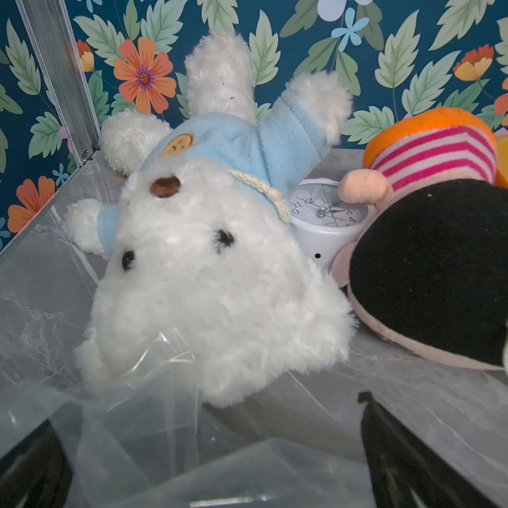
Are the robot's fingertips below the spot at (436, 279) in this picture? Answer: yes
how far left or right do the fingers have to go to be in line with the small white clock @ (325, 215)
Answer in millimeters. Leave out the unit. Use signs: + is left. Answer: -80
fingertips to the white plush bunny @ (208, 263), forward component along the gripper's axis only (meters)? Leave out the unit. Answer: 0.05
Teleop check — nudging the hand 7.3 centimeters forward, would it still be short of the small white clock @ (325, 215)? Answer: yes
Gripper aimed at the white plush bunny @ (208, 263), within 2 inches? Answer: yes
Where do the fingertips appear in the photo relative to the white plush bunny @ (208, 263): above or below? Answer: below
